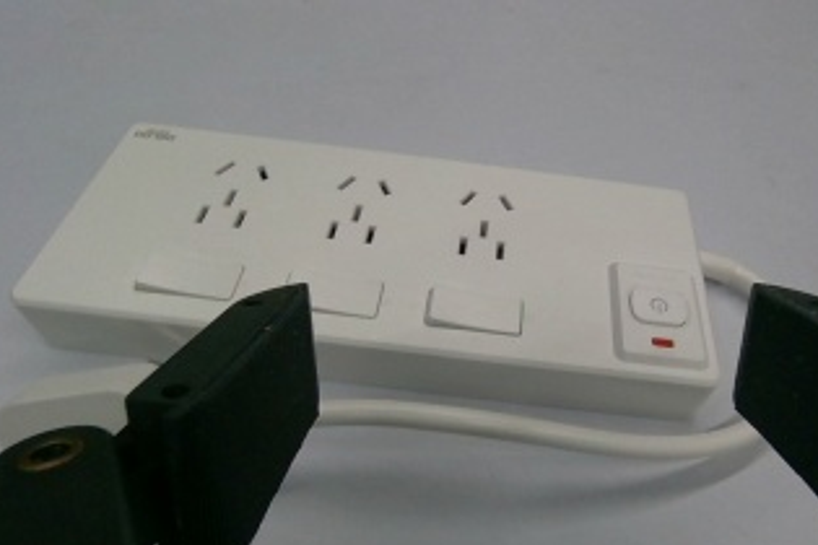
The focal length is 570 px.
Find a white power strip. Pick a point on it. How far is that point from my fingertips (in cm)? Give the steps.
Where the fingertips would meet: at (541, 321), depth ~ 11.2 cm
White power strip: at (507, 286), depth ~ 18.3 cm
Forward = object depth - fingertip depth = 18.3 - 11.2 = 7.1 cm
Right of the fingertips ~ -0.5 cm
Down from the fingertips ~ -1.0 cm
Total distance = sqrt(forward**2 + right**2 + down**2) = sqrt(7.1**2 + (-0.5)**2 + (-1.0)**2) = 7.2 cm
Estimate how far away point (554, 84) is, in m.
0.290
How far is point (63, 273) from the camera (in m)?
0.171
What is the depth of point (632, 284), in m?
0.186
